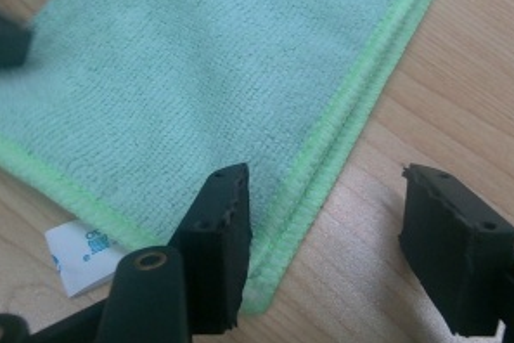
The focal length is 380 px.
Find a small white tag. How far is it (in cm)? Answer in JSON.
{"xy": [89, 255], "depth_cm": 10.2}
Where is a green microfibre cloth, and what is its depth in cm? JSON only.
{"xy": [203, 68], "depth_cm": 11.6}
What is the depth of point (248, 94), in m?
0.11
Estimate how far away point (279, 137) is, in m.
0.10
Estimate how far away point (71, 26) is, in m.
0.13
